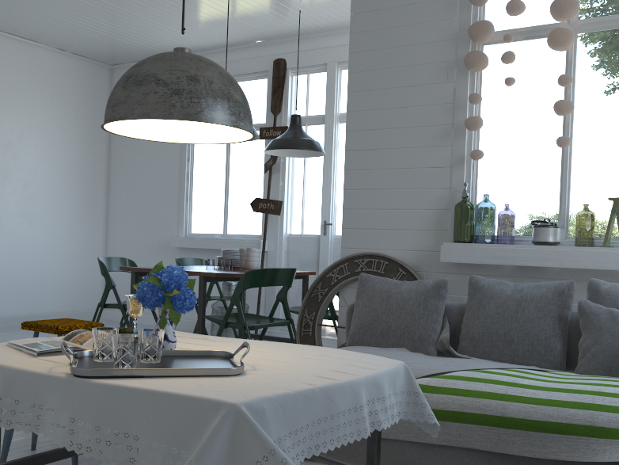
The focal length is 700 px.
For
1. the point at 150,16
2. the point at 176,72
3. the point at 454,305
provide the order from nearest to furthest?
the point at 176,72
the point at 454,305
the point at 150,16

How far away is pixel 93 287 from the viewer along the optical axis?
9.97 meters

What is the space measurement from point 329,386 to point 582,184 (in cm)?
292

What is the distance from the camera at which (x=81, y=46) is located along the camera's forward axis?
9.23m

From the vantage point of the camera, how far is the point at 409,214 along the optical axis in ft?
16.7

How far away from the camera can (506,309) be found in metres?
4.15

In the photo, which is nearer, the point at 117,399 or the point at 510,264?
the point at 117,399

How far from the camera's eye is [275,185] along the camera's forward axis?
8.57m

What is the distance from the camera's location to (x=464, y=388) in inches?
136

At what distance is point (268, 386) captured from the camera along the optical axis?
2.20m

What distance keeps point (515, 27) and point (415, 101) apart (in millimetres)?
820

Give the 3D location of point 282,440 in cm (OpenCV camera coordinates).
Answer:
(-8, 63, 210)

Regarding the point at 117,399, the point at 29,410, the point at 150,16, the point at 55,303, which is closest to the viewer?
the point at 117,399

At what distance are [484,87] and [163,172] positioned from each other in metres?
5.67

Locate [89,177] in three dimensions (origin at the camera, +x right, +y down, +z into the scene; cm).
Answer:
(-311, -77, 989)

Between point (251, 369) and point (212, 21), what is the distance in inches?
249

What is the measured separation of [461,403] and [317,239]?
16.5 ft

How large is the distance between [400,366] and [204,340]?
950 mm

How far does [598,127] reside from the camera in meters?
4.51

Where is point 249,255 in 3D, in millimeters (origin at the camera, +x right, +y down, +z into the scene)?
(-531, 204, 6208)

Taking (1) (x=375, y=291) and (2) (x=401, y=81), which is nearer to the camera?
(1) (x=375, y=291)

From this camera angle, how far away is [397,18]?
5.21 metres
